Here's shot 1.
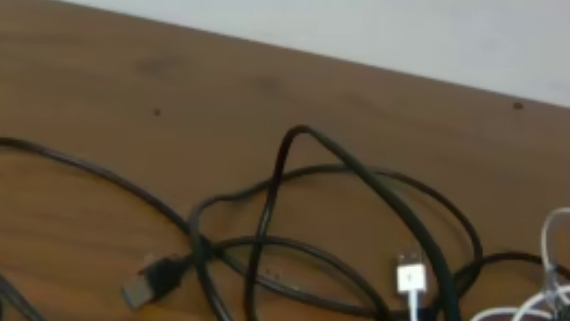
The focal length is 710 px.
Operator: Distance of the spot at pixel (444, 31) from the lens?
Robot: 64.0 centimetres.
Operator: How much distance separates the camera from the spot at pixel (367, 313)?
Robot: 37.2 centimetres.
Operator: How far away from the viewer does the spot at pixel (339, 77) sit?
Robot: 61.0 centimetres.
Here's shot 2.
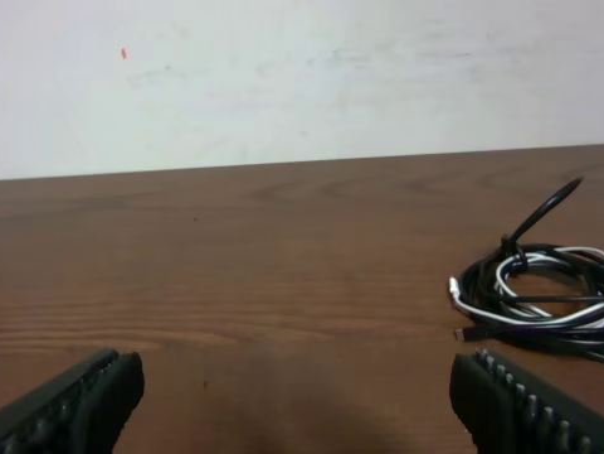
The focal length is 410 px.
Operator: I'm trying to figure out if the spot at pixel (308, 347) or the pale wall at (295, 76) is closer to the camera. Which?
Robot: The spot at pixel (308, 347).
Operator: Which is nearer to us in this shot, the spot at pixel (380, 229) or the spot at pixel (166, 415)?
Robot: The spot at pixel (166, 415).
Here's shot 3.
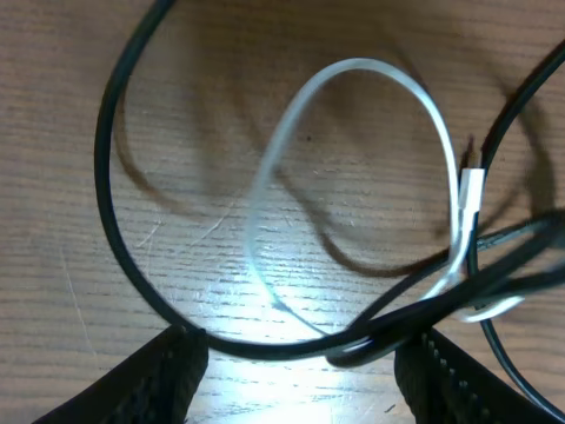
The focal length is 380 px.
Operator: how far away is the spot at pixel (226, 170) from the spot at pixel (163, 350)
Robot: 8.3 centimetres.
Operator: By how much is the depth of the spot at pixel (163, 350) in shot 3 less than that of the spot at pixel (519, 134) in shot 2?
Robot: 52.2 centimetres.
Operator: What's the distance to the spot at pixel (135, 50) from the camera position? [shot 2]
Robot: 52.8 centimetres.
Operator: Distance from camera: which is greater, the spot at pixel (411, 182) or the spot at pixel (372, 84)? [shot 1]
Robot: The spot at pixel (372, 84).
